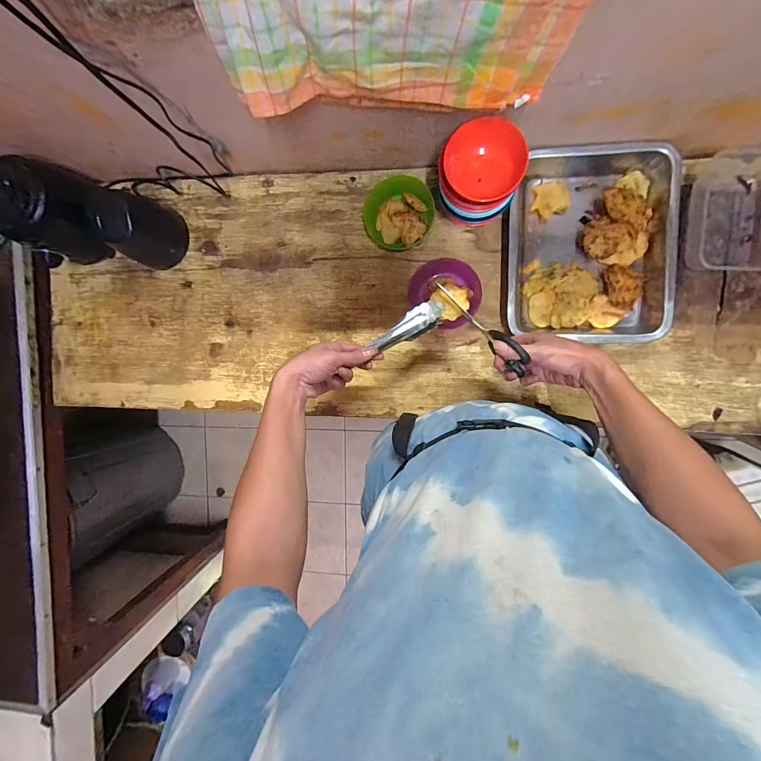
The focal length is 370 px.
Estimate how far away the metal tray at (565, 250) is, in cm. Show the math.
Edge pixels: (591, 144), (591, 344)
Actual span ≈ 32.1 cm
Span in pixels = 344 - 144 = 200 px
Distance = focal length × actual span / span in pixels = 370 × 32.1 / 200 = 59.4 cm
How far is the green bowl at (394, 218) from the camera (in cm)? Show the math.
Edge pixels: (398, 174), (398, 252)
Actual span ≈ 13.3 cm
Span in pixels = 252 - 174 = 78 px
Distance = focal length × actual span / span in pixels = 370 × 13.3 / 78 = 63.1 cm
